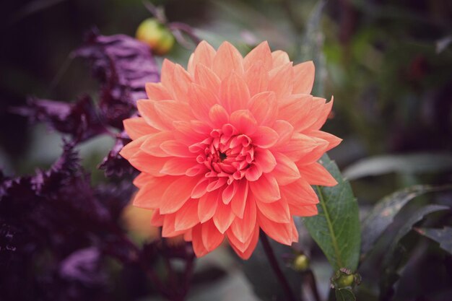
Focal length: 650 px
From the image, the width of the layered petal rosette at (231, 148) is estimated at 9.9 centimeters.
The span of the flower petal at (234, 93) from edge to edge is 1.4 centimeters.
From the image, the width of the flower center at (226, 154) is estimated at 3.0 centimeters.
